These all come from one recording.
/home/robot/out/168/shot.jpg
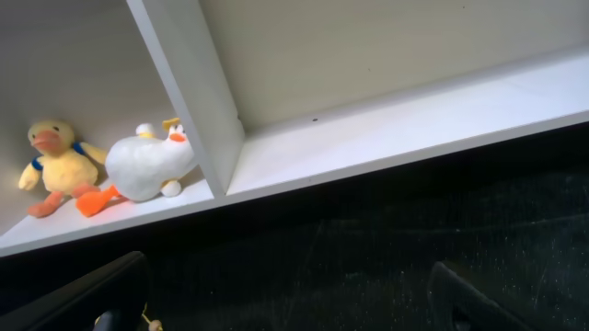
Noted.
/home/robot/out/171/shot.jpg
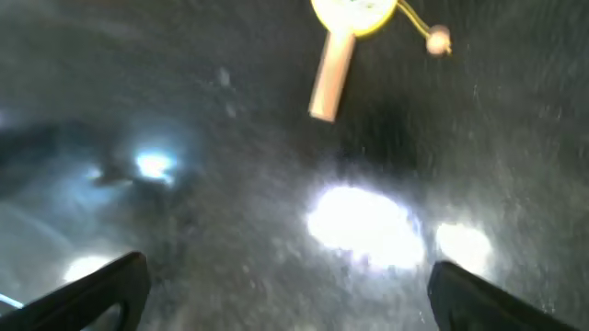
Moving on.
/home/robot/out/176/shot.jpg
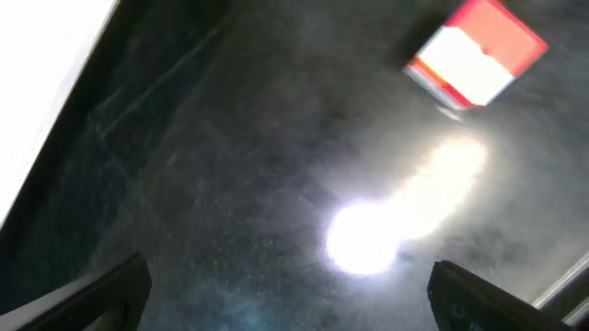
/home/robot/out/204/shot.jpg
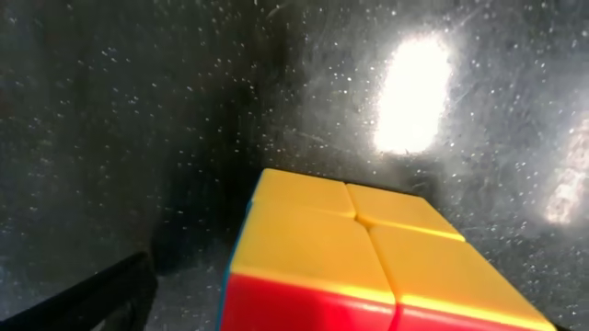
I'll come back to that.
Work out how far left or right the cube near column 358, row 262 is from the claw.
Right: 1.2 cm
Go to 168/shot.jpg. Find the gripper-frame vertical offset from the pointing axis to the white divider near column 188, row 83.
Up: 0.7 cm
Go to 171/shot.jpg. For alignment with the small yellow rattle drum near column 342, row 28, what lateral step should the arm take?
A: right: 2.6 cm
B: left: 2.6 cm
A: right: 2.6 cm
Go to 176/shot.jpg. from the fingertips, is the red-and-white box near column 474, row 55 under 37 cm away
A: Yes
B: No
A: Yes
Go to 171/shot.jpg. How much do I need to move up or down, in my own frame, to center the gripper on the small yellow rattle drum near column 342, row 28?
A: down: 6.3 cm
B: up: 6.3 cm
B: up: 6.3 cm
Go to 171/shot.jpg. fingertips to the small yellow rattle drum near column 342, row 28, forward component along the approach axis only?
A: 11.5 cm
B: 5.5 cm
A: 11.5 cm
